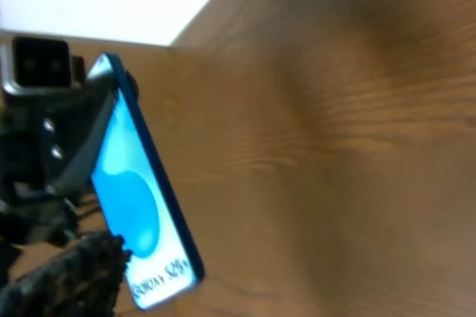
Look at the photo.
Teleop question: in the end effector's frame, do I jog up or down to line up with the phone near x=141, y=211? down
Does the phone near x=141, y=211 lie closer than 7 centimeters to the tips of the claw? no
